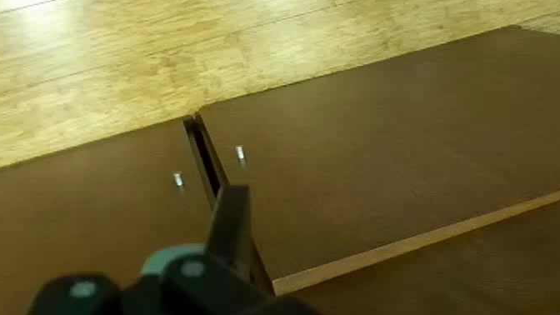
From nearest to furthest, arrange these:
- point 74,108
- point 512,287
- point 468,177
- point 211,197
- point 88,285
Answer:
point 88,285 < point 512,287 < point 468,177 < point 211,197 < point 74,108

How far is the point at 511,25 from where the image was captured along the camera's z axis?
52.74 inches

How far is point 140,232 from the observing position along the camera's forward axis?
0.735m

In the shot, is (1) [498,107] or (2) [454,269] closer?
(2) [454,269]

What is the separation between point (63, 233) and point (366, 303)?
447 mm

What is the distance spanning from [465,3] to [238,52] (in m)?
0.508

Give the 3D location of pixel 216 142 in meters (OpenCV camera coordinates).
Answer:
(-0.100, -0.025, 0.967)

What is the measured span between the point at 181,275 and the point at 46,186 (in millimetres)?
953

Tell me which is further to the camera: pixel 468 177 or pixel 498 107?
pixel 498 107

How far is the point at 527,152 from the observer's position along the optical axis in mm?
676

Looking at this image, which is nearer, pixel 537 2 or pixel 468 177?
pixel 468 177

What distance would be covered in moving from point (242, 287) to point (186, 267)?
0.013 metres

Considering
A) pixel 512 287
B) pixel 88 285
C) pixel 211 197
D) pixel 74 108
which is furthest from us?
pixel 74 108

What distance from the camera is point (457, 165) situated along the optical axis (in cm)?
68.5

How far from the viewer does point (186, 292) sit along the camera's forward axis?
11.0 cm

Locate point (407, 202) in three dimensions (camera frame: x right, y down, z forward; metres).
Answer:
(0.132, 0.046, 0.625)

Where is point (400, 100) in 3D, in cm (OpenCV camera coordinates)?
(19.4, -9.2, 97.2)

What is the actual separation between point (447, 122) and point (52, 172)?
26.11 inches

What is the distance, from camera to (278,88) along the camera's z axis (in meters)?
1.231

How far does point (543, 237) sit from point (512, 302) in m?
0.096

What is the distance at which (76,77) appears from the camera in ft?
3.809

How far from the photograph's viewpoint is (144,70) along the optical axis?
3.891 feet

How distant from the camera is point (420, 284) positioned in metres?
0.511
